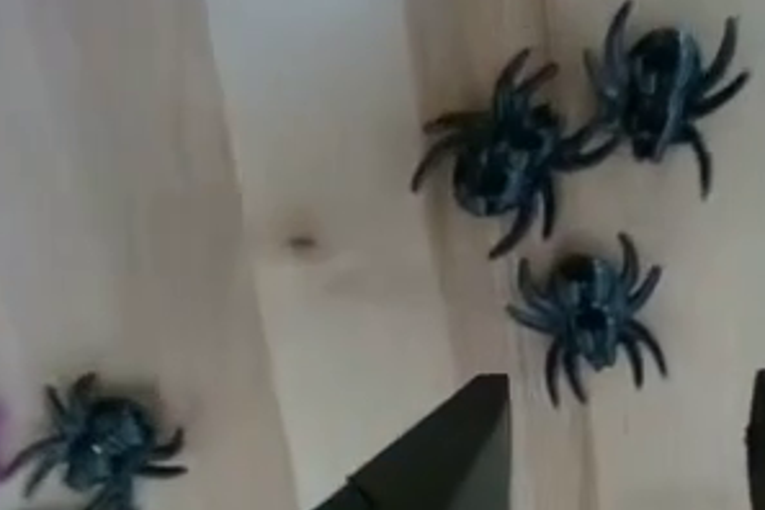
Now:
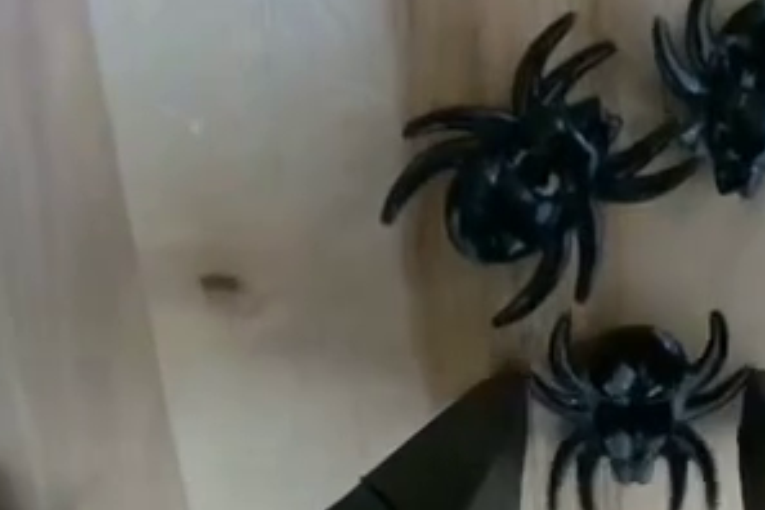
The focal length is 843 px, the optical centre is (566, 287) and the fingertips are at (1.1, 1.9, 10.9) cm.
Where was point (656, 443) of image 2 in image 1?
[611, 335]
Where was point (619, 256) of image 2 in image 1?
[570, 205]
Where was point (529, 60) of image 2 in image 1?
[502, 82]
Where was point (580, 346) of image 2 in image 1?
[548, 272]
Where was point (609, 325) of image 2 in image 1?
[564, 256]
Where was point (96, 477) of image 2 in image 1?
[220, 385]
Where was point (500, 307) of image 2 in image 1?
[494, 245]
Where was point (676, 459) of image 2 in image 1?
[629, 343]
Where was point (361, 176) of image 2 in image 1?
[396, 160]
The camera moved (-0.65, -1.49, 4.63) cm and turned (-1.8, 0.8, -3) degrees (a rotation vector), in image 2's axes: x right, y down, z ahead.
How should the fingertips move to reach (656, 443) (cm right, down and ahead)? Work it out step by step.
Match in image 1: (611, 335)
Lens distortion: small
Corrected for the turn = (611, 335) rotated by (1.8, -0.8, 3) degrees = (597, 310)
Disparity in y = 310 - 443 = -133 px
Pixels from centre = 310 - 287 = 23 px
Depth = (focal length * move down - pixels from centre * move ahead) / disparity = (843 * (-1.49) - 23 * 4.63) / (-133) = (-1256.07 - 106.49) / (-133) = -1362.56 / (-133) = 10.2 cm
Right of the camera = (x - centre x) * depth / focal length = (656 - 566) * 10.2 / 843 = 1.1 cm
Down from the camera = (y - centre y) * depth / focal length = (443 - 287) * 10.2 / 843 = 1.9 cm
Offset = (right, down, depth) - fingertips = (1.1, 1.9, 10.2) - (1.1, 1.9, 10.9) = (0.0, 0.0, -0.7) cm
Between the fingers? yes
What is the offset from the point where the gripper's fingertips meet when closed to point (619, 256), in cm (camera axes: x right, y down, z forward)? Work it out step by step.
Match in image 1: (570, 205)
Lens distortion: small
Corrected for the turn = (570, 205) rotated by (1.8, -0.8, 3) degrees = (563, 178)
Disparity in y = 178 - 256 = -78 px
Pixels from centre = 178 - 287 = -109 px
Depth = (focal length * move down - pixels from centre * move ahead) / disparity = (843 * (-1.49) - (-109) * 4.63) / (-78) = (-1256.07 - (-504.67)) / (-78) = -751.4 / (-78) = 9.6 cm
Right of the camera = (x - centre x) * depth / focal length = (619 - 566) * 9.6 / 843 = 0.6 cm
Down from the camera = (y - centre y) * depth / focal length = (256 - 287) * 9.6 / 843 = -0.4 cm
Offset = (right, down, depth) - fingertips = (0.6, -0.4, 9.6) - (1.1, 1.9, 10.9) = (-0.5, -2.3, -1.3) cm
Between the fingers? no
